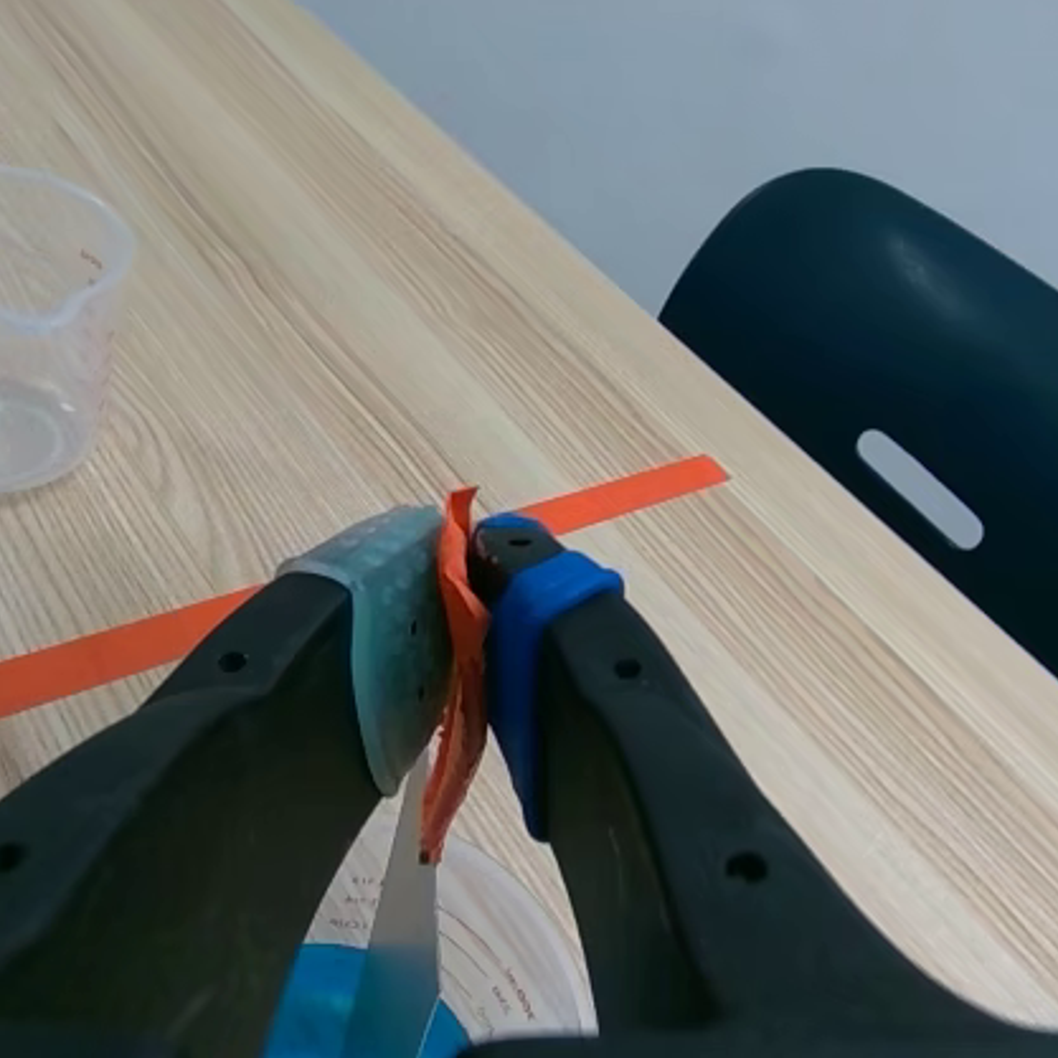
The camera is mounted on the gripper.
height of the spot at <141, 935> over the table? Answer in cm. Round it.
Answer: 20
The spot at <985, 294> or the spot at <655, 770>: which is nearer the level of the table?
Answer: spot at <985, 294>
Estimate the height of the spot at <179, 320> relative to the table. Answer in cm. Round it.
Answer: 0
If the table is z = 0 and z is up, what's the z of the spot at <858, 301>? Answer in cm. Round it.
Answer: 2
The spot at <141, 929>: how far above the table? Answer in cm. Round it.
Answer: 20
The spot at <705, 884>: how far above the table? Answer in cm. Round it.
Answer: 22
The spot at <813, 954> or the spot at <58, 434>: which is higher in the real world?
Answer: spot at <813, 954>
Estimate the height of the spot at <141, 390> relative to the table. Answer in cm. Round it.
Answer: 0
